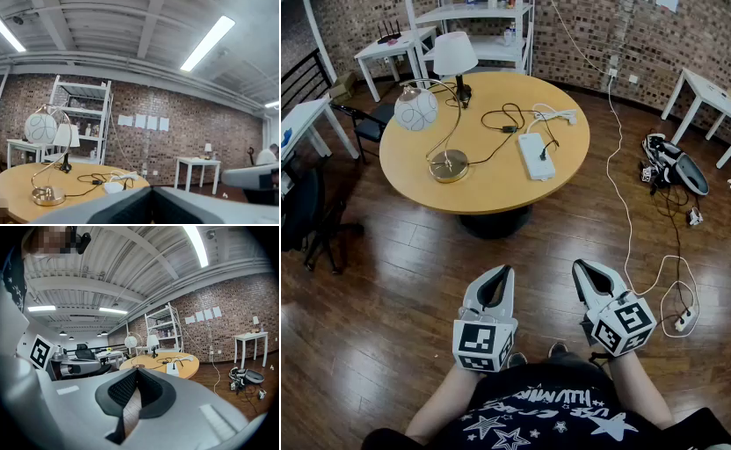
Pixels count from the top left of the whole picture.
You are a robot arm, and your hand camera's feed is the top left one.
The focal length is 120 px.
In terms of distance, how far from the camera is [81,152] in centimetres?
200.5

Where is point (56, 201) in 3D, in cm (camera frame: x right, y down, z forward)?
(-31.4, 31.6, 30.0)

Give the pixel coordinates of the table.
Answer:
(20, 183)

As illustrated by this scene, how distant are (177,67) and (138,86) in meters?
0.95

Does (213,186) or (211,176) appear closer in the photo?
(213,186)

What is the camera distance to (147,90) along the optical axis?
8.231 ft

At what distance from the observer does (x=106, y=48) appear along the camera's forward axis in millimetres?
2288

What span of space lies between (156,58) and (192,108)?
4.562 ft

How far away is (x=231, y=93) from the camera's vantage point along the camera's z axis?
95.25 inches

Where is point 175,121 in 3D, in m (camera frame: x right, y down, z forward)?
(0.779, 0.185, 2.464)

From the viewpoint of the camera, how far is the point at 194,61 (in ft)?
5.55

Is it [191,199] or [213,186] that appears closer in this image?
[191,199]

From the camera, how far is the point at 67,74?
7.575 ft

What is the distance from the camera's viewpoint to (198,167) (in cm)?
232.0

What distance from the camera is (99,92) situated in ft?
6.45

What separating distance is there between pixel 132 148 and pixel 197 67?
2255 mm

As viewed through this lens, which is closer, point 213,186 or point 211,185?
point 213,186

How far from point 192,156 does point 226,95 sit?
176.8 cm
